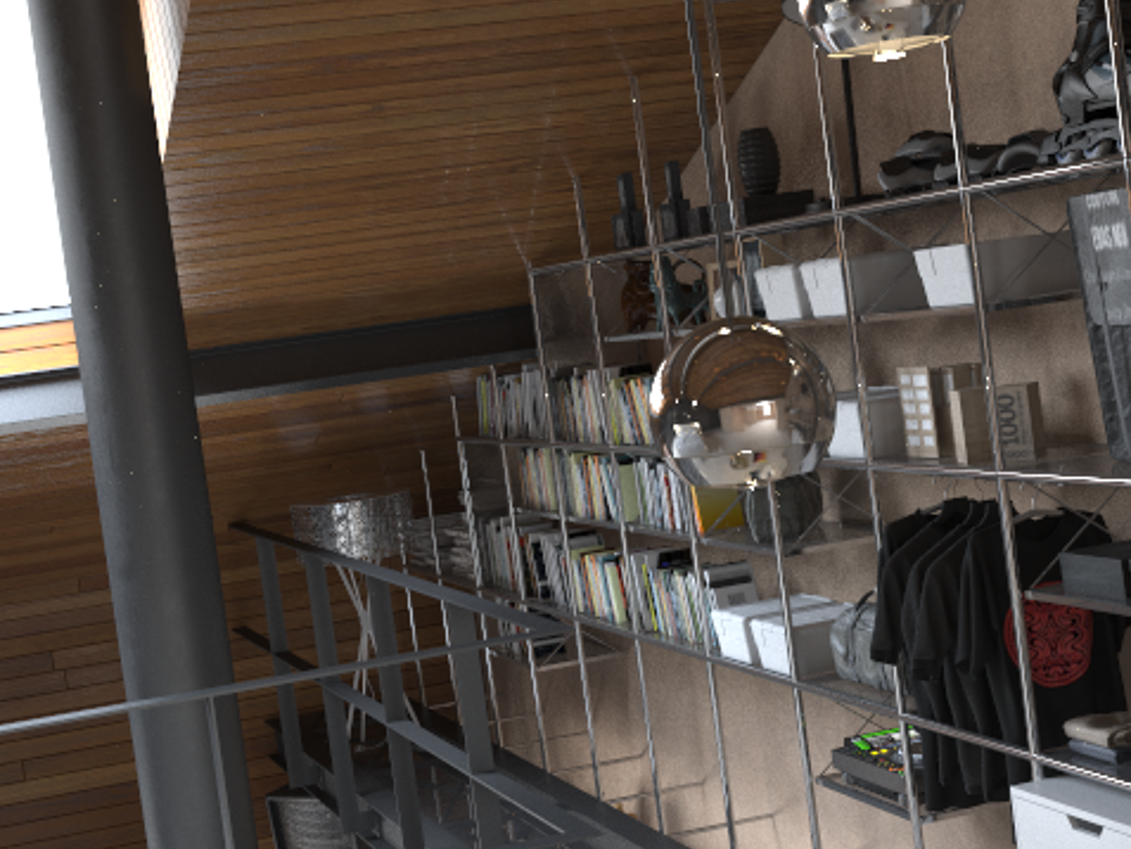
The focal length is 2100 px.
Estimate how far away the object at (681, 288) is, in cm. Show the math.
Edges: (666, 254), (683, 329)
Actual size ≈ 21.9 cm
Size in the image = √((683 - 666)² + (329 - 254)²) = 77 px
Distance = focal length × actual size / size in the image = 2100 × 21.9 / 77 = 597.3 cm
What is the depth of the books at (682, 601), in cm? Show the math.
Edges: (677, 566), (678, 643)
Actual size ≈ 23.0 cm
Size in the image = √((678 - 677)² + (643 - 566)²) = 77 px
Distance = focal length × actual size / size in the image = 2100 × 23.0 / 77 = 627.3 cm
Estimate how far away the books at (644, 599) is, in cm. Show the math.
Edges: (652, 548), (643, 632)
Actual size ≈ 26.0 cm
Size in the image = √((652 - 643)² + (632 - 548)²) = 84 px
Distance = focal length × actual size / size in the image = 2100 × 26.0 / 84 = 650.0 cm
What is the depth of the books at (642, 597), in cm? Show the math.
Edges: (651, 548), (641, 631)
Actual size ≈ 26.0 cm
Size in the image = √((651 - 641)² + (631 - 548)²) = 84 px
Distance = focal length × actual size / size in the image = 2100 × 26.0 / 84 = 650.0 cm
